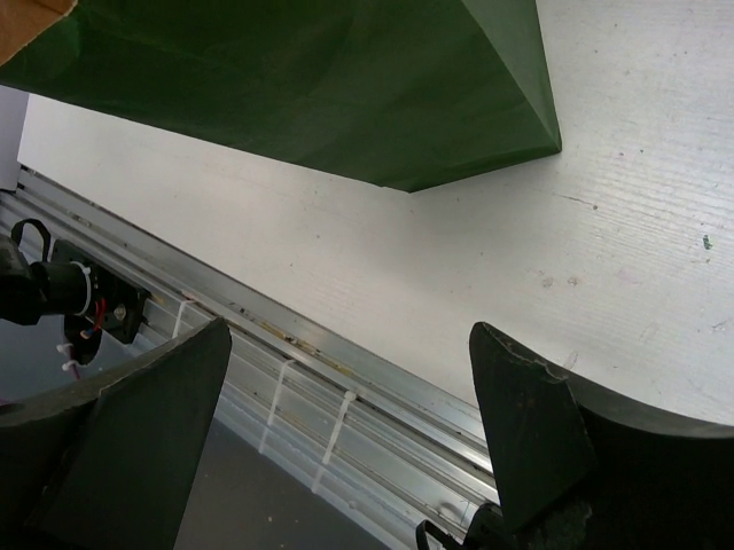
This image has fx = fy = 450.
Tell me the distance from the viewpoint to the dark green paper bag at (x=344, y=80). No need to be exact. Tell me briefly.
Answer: Estimated at 15 cm.
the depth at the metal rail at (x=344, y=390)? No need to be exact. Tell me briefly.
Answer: It's about 38 cm away.
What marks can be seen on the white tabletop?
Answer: The white surface has small dark specks, faint scuffs and a tiny green mark.
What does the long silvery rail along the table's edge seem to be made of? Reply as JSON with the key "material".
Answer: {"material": "metal"}
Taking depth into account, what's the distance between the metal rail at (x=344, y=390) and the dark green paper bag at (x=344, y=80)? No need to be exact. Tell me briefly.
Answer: About 27 cm apart.
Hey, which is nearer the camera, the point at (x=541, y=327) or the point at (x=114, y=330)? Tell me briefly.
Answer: It looks like the point at (x=541, y=327) is nearer.
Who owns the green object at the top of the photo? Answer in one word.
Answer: Unknown
